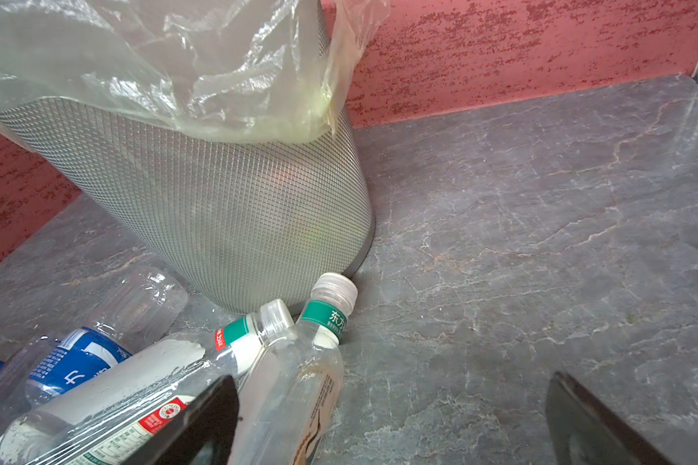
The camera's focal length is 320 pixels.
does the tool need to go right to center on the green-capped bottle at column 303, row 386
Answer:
No
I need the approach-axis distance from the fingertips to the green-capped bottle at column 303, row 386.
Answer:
11.4 cm
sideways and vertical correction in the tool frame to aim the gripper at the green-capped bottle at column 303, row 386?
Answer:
Left by 6.8 cm, down by 15.3 cm
